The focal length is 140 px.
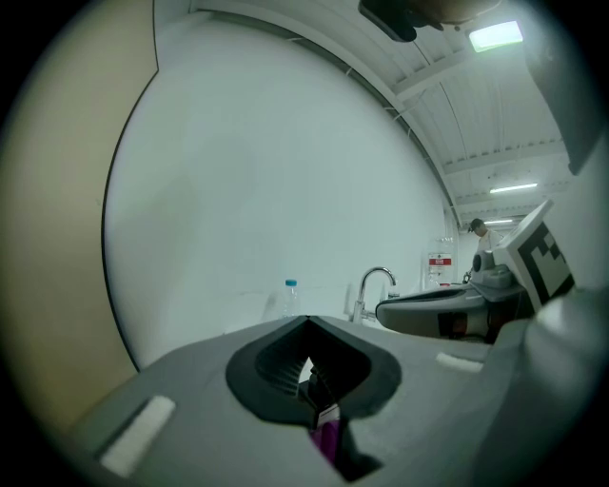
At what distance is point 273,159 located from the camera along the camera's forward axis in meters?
0.466

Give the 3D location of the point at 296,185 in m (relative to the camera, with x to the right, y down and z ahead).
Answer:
(-0.035, -0.218, 0.509)

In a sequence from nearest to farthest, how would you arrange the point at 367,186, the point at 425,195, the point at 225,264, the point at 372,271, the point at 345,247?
the point at 225,264, the point at 372,271, the point at 345,247, the point at 367,186, the point at 425,195

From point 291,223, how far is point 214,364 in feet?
1.523

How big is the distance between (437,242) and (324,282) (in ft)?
4.302

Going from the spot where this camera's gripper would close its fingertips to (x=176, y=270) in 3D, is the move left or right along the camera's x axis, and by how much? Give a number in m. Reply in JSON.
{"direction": "left", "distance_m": 0.354}

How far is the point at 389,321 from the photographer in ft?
0.387

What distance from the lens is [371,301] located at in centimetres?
70.4

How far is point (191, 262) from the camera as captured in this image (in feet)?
1.076

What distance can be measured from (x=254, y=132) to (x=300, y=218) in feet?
1.193

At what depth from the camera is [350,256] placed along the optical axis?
63.1 cm

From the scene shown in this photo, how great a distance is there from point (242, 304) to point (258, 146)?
1.747ft

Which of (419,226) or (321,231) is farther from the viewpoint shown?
(419,226)

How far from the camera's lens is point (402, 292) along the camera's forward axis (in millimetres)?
918

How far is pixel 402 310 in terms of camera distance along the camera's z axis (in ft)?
0.354

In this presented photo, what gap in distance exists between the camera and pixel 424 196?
4.684 ft

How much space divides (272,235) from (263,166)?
0.239 metres

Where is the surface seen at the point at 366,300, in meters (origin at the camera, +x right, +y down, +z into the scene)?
(0.315, 0.293, 0.683)

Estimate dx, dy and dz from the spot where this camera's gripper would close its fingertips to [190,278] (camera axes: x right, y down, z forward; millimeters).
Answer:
(-320, 40, 213)

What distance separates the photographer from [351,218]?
0.651 metres

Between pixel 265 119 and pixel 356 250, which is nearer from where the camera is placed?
pixel 265 119

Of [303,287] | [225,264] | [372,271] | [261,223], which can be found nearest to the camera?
[225,264]

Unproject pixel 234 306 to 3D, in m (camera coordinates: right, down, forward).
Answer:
(-0.210, 0.186, 0.377)

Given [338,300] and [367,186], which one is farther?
[367,186]

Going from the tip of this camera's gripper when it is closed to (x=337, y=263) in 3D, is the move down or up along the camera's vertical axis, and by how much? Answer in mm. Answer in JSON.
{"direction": "down", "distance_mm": 31}

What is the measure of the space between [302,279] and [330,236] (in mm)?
208

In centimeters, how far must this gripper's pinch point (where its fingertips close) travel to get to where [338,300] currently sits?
52.2
